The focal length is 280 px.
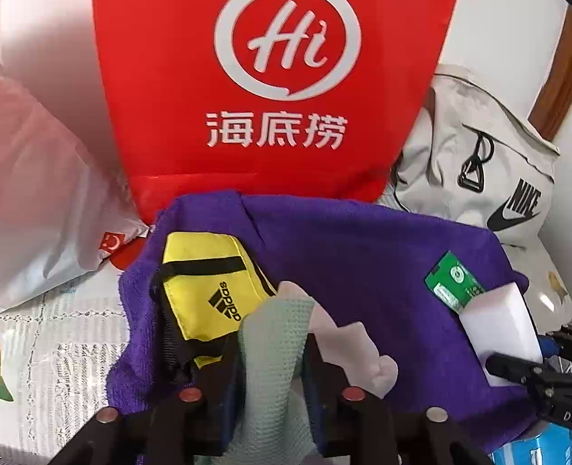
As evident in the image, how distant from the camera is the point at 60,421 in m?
0.10

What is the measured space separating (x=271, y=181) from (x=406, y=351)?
0.543 ft

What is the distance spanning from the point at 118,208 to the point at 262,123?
14.2cm

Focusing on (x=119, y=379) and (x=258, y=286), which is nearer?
(x=119, y=379)

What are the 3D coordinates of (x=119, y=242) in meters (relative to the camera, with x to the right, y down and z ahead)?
(-0.136, 0.004, 0.199)

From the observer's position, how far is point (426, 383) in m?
0.16

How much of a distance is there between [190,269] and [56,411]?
142 millimetres

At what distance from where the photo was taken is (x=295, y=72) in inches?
5.94

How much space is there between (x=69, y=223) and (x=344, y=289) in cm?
21.0

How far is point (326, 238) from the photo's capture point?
23.0cm

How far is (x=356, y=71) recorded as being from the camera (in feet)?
0.51

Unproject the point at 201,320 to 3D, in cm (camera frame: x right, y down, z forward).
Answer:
(-4.5, 4.6, 13.5)

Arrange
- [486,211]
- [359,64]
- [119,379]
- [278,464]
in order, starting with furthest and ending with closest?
1. [486,211]
2. [359,64]
3. [119,379]
4. [278,464]

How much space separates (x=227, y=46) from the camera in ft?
0.42

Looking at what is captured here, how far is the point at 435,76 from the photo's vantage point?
0.707 feet

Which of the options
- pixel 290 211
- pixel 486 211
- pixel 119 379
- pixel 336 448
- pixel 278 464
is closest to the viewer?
pixel 336 448

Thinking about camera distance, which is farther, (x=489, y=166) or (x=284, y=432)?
(x=489, y=166)

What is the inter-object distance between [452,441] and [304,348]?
67mm

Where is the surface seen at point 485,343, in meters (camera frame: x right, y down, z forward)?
(0.155, 0.078, 0.160)

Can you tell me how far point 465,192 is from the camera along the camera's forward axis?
240 mm

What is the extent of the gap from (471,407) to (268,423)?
0.606 ft

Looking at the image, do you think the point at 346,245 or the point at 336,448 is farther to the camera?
the point at 346,245

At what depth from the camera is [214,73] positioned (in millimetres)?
142
